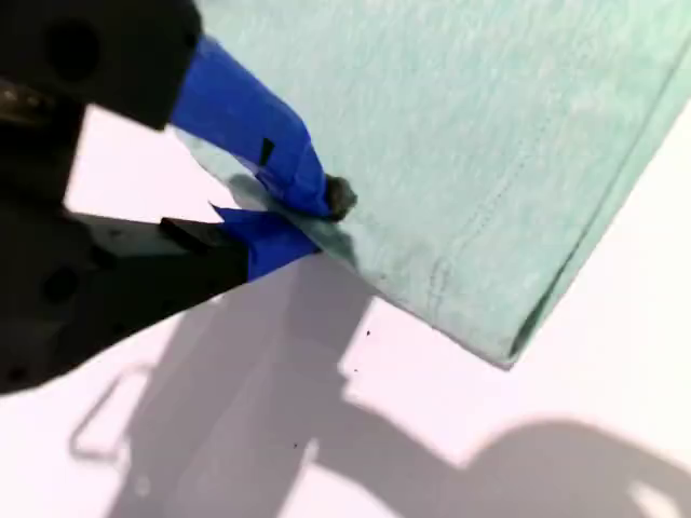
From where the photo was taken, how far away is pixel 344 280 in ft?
0.33

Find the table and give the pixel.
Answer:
(432, 432)

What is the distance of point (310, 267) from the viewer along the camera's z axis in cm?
10.5

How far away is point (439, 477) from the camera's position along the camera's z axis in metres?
0.09

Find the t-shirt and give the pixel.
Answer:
(475, 130)

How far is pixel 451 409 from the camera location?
8.6cm

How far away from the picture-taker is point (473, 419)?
84 mm

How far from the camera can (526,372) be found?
0.08 metres

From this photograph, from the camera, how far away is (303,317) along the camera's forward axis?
104mm

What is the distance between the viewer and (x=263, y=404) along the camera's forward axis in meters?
0.10
